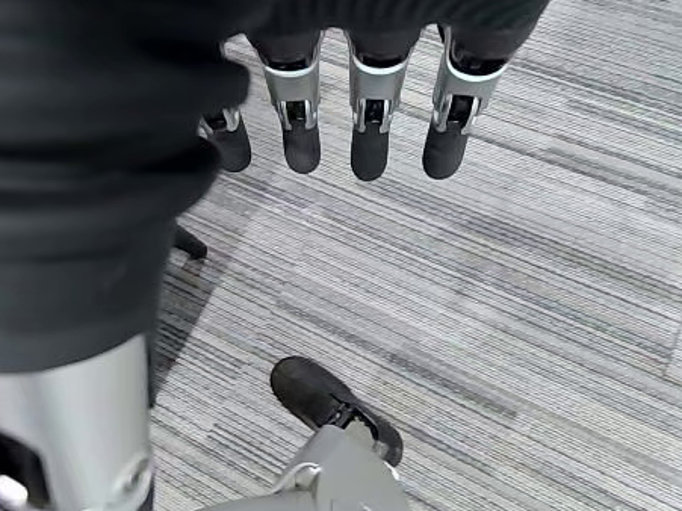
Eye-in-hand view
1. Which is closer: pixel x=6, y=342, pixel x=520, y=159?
Of pixel x=6, y=342 and pixel x=520, y=159, nearest the camera position is pixel x=6, y=342.
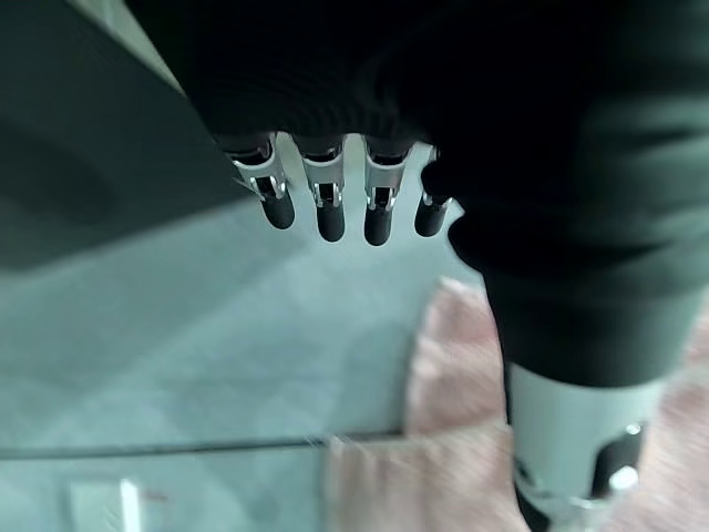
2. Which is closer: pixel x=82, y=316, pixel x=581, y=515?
Of pixel x=82, y=316 and pixel x=581, y=515, nearest the camera position is pixel x=581, y=515.
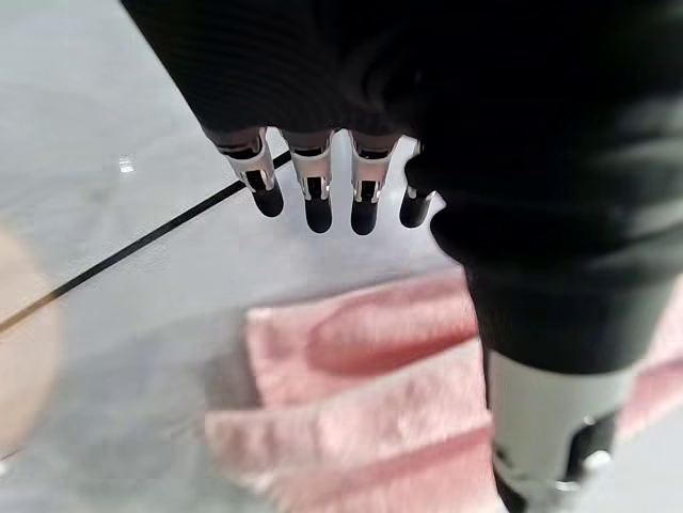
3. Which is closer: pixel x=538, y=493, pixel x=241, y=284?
Of pixel x=538, y=493 and pixel x=241, y=284, nearest the camera position is pixel x=538, y=493.
